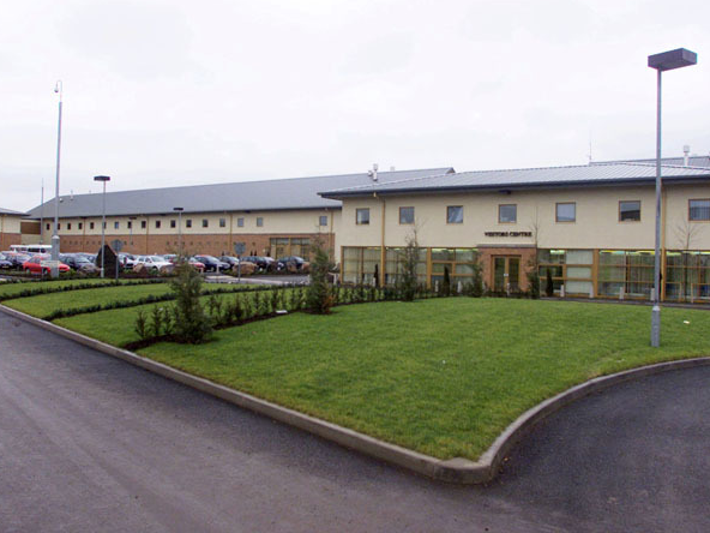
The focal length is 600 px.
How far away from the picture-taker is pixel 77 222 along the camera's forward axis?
77.1 meters

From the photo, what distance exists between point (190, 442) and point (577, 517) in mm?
4240

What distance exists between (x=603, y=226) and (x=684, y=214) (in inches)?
144

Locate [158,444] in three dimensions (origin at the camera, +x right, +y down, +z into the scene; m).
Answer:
(-2.22, 2.02, 6.85)

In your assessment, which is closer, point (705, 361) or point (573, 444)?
point (573, 444)

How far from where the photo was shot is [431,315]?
603 inches

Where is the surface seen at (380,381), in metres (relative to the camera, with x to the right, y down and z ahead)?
(0.38, 1.68, 8.80)

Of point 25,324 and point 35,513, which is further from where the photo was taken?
point 25,324

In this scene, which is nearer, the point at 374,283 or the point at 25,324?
the point at 25,324

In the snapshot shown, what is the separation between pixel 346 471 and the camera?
6056 mm

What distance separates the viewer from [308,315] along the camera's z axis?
15.5 meters

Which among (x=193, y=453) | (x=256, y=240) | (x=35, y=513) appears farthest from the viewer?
(x=256, y=240)

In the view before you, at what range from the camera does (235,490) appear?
5.52 m

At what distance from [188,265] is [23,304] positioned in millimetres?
11327

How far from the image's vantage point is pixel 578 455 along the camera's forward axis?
22.1 feet

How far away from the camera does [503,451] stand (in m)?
6.53

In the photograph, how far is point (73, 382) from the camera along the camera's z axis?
9.93 metres

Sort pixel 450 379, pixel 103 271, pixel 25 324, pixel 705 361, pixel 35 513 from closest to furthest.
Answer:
pixel 35 513
pixel 450 379
pixel 705 361
pixel 25 324
pixel 103 271

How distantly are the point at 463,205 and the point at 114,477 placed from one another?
30270mm

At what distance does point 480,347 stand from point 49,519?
26.7 feet

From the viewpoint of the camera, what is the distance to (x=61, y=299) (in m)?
21.1

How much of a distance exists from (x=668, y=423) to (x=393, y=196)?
2919 cm

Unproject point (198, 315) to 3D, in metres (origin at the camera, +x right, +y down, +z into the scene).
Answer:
(-3.16, 0.98, 12.20)
